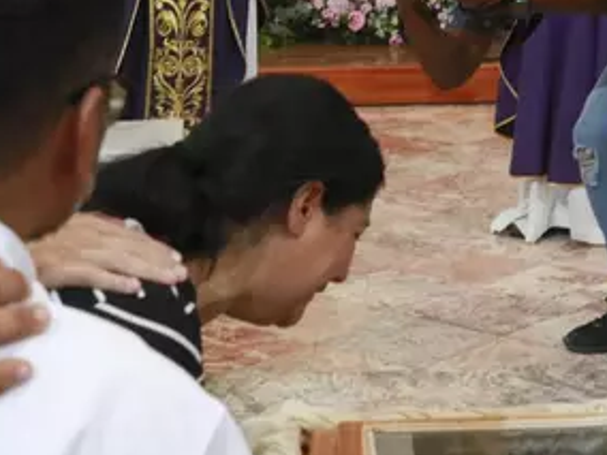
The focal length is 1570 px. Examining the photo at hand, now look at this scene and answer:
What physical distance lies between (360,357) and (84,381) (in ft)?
9.77

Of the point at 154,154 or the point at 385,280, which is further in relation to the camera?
the point at 385,280

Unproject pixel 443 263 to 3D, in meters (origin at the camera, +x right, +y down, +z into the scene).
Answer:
(0.43, 0.11, 4.78)

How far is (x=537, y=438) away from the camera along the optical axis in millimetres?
2180

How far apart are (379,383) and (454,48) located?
98 centimetres

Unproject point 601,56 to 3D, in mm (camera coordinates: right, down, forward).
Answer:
(925, -531, 4821)

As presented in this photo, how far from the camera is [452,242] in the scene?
5017 millimetres

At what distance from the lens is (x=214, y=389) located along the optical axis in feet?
11.9

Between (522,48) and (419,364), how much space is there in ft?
4.95

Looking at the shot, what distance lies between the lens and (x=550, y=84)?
4.89 m

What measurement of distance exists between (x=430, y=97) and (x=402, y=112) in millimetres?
186

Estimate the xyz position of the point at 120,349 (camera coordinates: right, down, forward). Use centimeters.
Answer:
(-11, 7, 97)

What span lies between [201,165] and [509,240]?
3.23 m

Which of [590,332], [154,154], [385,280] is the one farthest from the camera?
[385,280]

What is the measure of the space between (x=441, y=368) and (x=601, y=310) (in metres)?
0.64

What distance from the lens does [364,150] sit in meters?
1.97

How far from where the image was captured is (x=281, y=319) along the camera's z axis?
204cm

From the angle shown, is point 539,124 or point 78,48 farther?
point 539,124

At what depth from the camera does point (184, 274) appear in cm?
166

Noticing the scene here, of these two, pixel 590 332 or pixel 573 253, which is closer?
pixel 590 332

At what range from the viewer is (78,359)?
0.96 m

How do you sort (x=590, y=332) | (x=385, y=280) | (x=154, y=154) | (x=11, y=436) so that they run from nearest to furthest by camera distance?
(x=11, y=436) < (x=154, y=154) < (x=590, y=332) < (x=385, y=280)

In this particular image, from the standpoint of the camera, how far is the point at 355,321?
166 inches
